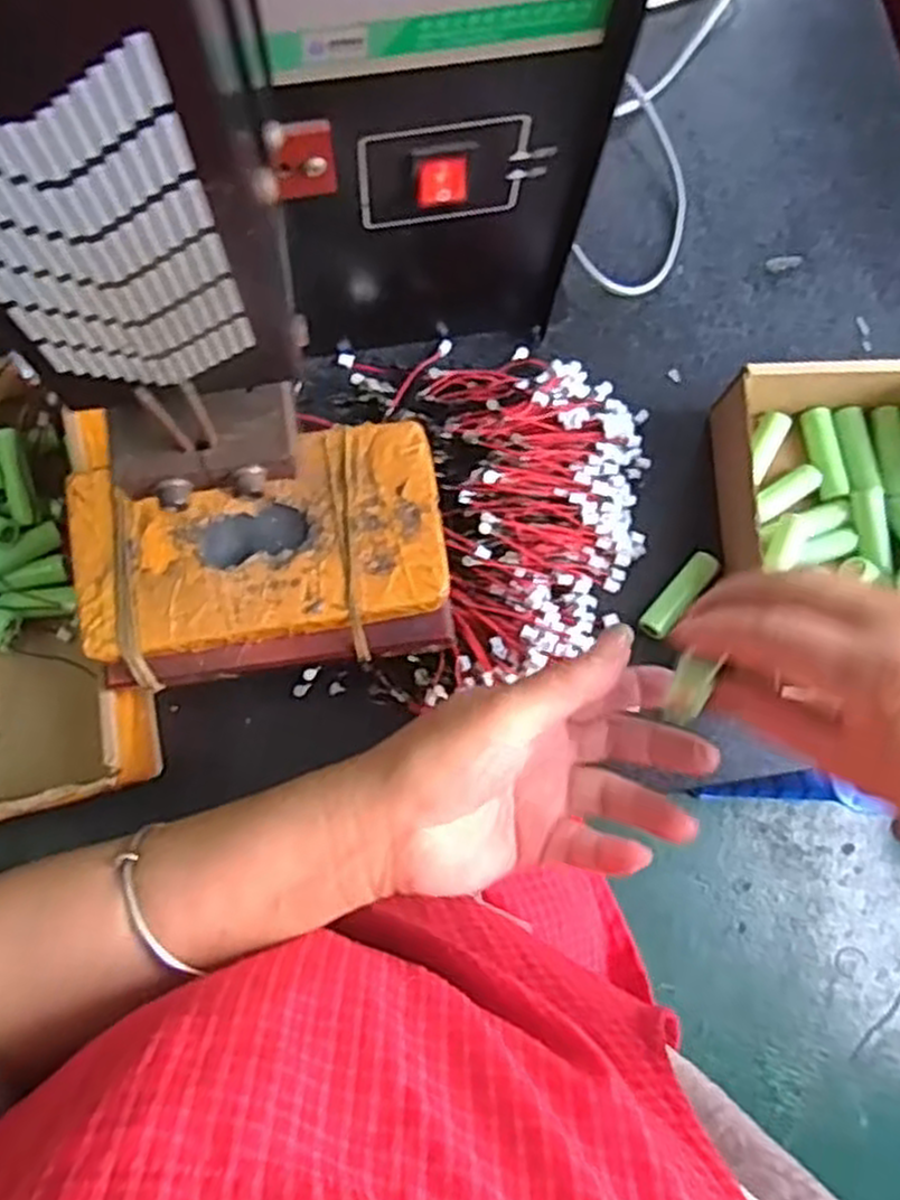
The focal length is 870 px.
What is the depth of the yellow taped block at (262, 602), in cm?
36.4
